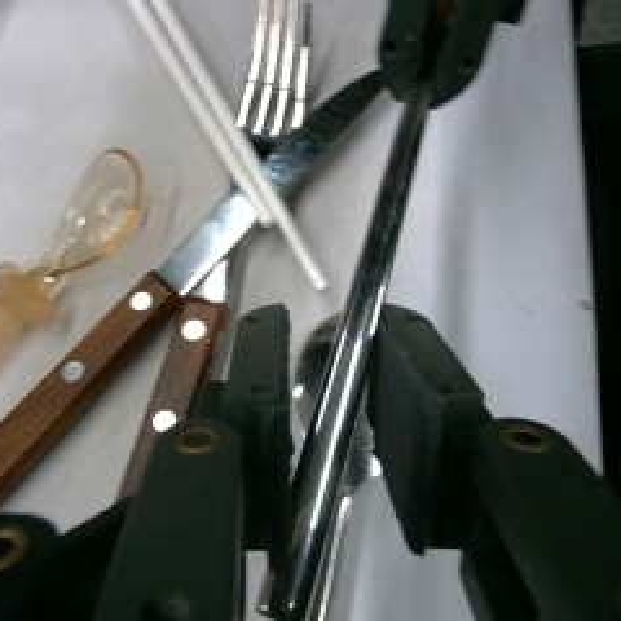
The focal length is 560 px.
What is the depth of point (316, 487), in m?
0.087
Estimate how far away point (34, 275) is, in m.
0.177
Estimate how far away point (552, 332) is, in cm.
15.7
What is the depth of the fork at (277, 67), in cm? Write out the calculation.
Actual span ≈ 2.1 cm
Endpoints: (250, 65), (306, 71)
Span in pixels = √((306 - 250)² + (71 - 65)²) = 56 px
Distance = focal length × actual span / span in pixels = 560 × 2.1 / 56 = 21.0 cm
